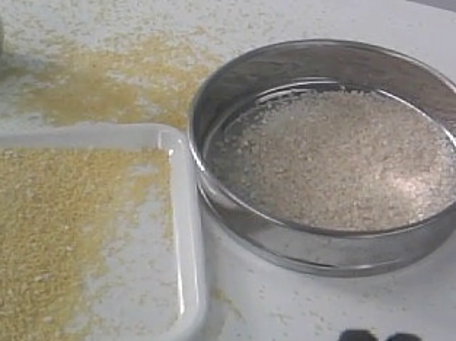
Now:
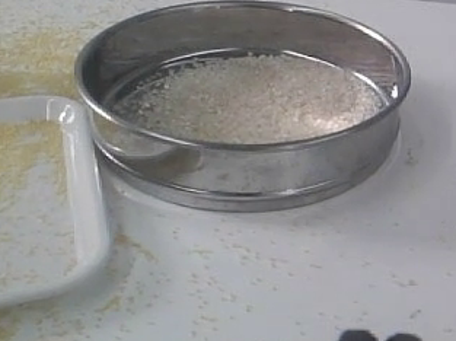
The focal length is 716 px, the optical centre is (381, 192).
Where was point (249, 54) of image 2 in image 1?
[342, 88]
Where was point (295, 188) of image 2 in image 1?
[369, 264]
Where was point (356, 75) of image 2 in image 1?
[439, 125]
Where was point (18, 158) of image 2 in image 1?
[131, 191]
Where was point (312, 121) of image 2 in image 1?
[392, 180]
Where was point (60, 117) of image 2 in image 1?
[169, 150]
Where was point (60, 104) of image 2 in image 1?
[170, 136]
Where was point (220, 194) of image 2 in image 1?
[303, 262]
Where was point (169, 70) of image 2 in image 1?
[268, 102]
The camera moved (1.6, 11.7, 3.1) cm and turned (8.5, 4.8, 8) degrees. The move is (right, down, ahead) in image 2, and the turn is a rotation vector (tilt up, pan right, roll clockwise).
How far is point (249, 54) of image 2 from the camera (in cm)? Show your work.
Same point in image 1: (342, 88)
Lens distortion: small
With the camera's turn undone = (342, 88) rotated by (-8.5, -4.8, -8) degrees = (275, 205)
Shift in y = 205 - 54 = 151 px
Pixels from centre = 205 - 192 = 13 px
Depth = (focal length · move down - pixels from centre · move ahead) / shift = (716 · 11.7 - 13 · 3.1) / 151 = (8377.2 - 40.3) / 151 = 8336.9 / 151 = 55.2 cm
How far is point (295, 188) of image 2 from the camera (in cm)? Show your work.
Same point in image 1: (369, 264)
Lens distortion: small
With the camera's turn undone = (369, 264) rotated by (-8.5, -4.8, -8) degrees = (326, 379)
Shift in y = 379 - 188 = 191 px
Pixels from centre = 379 - 192 = 187 px
Depth = (focal length · move down - pixels from centre · move ahead) / shift = (716 · 11.7 - 187 · 3.1) / 191 = (8377.2 - 579.7) / 191 = 7797.5 / 191 = 40.8 cm
